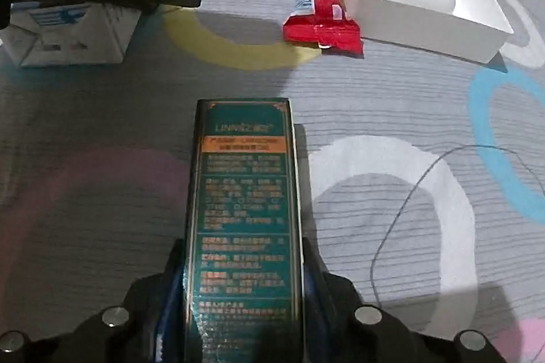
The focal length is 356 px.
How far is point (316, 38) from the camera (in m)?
0.165
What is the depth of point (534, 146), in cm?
14.5
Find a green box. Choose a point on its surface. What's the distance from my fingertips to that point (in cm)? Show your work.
Where the fingertips would meet: pixel (246, 262), depth ≈ 12.9 cm
Green box: pixel (243, 256), depth ≈ 9.8 cm
Ahead = object depth - fingertip depth = 9.8 - 12.9 = -3.1 cm
Right of the fingertips ≈ -0.1 cm
Down from the fingertips ≈ -1.1 cm
Straight-line distance = sqrt(ahead^2 + right^2 + down^2) = sqrt((-3.1)^2 + (-0.1)^2 + (-1.1)^2) = 3.3 cm
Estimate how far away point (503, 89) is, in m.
0.163
